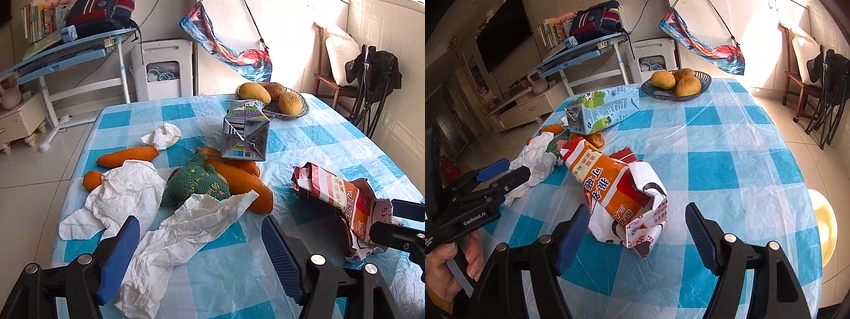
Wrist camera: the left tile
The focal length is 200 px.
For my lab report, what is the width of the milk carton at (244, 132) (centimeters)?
4.6 cm
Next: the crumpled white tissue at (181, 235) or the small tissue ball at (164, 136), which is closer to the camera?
the crumpled white tissue
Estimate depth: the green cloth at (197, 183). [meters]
0.183 m
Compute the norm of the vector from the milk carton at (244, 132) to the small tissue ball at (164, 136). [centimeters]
11.7 cm
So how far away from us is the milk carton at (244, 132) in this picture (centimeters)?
18.6 cm
